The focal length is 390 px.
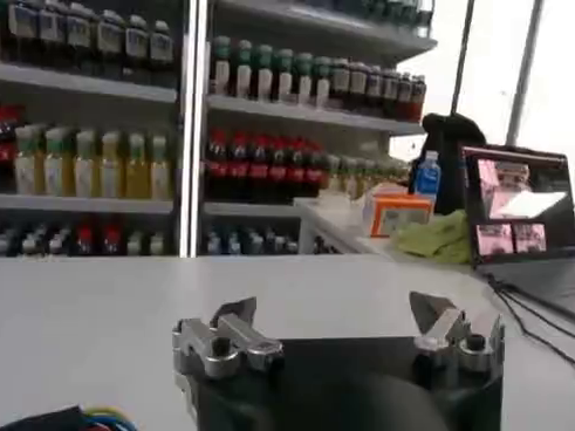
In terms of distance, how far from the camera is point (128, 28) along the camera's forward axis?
4.099 ft

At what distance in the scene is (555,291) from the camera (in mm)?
581

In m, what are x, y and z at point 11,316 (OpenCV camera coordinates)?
(-0.273, 0.101, 0.409)

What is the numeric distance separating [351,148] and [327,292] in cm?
140.8

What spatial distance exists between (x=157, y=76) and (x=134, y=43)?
11.2cm

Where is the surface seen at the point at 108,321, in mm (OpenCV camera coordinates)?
(-183, 109, 414)

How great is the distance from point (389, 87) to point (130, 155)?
97.5 centimetres

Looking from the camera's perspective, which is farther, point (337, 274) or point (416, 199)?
point (416, 199)

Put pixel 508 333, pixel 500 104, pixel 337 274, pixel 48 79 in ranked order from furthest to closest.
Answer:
1. pixel 500 104
2. pixel 48 79
3. pixel 337 274
4. pixel 508 333

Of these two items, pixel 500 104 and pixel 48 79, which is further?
pixel 500 104

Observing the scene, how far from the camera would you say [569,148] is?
258.9cm

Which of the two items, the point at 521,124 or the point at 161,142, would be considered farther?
the point at 521,124

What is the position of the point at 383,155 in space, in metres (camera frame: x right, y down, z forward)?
(0.477, -0.297, 1.886)

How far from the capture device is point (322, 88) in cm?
143.0

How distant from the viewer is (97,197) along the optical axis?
128.3cm

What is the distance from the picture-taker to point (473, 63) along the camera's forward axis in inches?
88.06

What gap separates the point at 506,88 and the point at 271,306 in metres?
2.521

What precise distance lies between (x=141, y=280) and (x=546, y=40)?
9.404 ft

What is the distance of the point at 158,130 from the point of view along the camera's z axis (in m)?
1.635

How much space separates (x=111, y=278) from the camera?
20.55 inches

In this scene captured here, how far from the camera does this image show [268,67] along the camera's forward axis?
4.524 ft

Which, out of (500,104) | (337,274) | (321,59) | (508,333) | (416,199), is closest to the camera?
(508,333)

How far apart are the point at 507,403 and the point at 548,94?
2.798 m
